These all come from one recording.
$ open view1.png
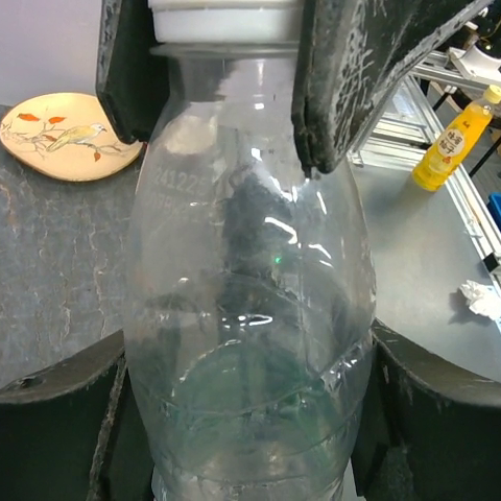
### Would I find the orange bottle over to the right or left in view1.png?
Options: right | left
right

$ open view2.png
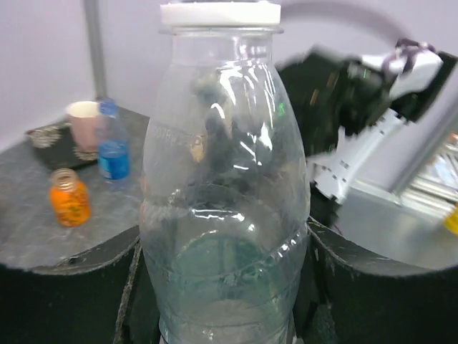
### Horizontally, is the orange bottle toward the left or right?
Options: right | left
left

